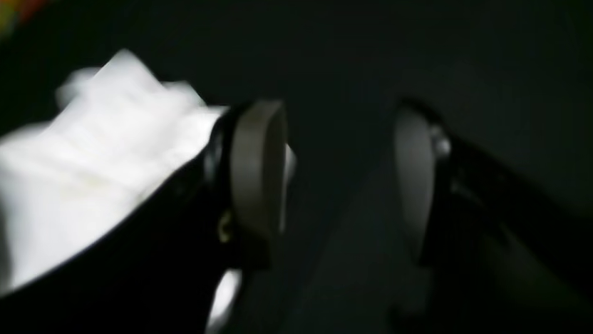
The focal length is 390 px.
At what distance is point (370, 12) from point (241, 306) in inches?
8.84

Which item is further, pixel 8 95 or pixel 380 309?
pixel 8 95

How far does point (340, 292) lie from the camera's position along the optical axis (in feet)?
0.75

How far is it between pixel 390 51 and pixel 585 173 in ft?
0.47

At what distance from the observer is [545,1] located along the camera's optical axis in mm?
225

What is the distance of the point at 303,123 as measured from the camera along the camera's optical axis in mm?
278

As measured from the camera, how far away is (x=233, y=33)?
0.34 meters

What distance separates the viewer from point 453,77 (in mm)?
237

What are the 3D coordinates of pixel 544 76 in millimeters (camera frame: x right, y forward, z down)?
(145, 210, -52)

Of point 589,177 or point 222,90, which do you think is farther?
point 222,90

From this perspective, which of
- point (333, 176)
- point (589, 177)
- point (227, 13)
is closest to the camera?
point (589, 177)

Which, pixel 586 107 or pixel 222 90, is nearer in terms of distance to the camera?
pixel 586 107

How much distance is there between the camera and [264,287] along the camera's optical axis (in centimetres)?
25.3

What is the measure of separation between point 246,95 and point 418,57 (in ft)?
0.44

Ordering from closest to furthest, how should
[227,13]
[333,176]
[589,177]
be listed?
[589,177] → [333,176] → [227,13]

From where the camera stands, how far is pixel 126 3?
440 mm

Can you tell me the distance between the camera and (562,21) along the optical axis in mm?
216

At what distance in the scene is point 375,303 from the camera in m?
0.22

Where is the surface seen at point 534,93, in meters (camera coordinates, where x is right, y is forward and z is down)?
(0.138, 0.210, -0.042)

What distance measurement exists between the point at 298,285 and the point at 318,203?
5.0 cm

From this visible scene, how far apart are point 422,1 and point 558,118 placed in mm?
128

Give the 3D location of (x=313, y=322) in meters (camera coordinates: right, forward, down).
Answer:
(0.011, 0.231, 0.088)

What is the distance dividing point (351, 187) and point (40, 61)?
1.389 ft
